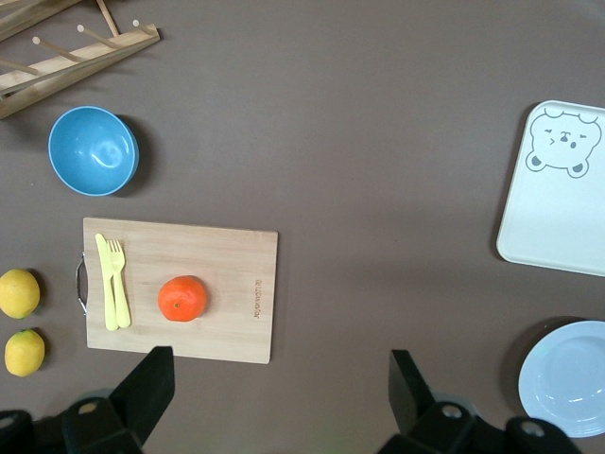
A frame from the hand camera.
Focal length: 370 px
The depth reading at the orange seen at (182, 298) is 22.8 in.
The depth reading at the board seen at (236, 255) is 24.4 in.
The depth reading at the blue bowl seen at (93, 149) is 23.2 in.
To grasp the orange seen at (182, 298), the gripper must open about 3.1 in.
